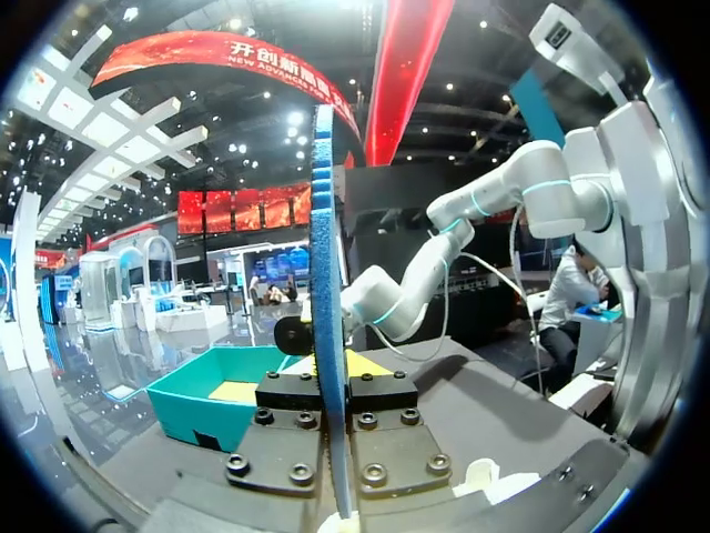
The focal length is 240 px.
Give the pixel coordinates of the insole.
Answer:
(324, 279)

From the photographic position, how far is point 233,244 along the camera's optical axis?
20.333ft

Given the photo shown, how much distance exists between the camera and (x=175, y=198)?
19.072ft

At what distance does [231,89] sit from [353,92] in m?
2.69

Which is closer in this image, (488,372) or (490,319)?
(488,372)

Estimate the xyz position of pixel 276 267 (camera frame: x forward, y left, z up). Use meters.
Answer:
(6.444, 1.989, -0.034)

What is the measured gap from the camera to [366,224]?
297.6 centimetres

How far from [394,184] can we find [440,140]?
4600mm

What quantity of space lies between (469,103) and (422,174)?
12.680 ft

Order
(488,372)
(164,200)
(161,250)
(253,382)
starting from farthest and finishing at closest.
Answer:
(164,200) → (161,250) → (253,382) → (488,372)

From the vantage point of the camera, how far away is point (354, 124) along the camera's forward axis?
4520mm

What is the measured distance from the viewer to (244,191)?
6234mm

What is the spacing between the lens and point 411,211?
9.117ft

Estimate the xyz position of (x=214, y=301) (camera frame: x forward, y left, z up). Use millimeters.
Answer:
(5531, 3545, -952)

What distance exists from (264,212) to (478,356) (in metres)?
6.63

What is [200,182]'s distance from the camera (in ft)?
19.63

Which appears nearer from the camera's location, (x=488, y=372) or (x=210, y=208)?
(x=488, y=372)

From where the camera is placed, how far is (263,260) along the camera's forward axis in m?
6.39
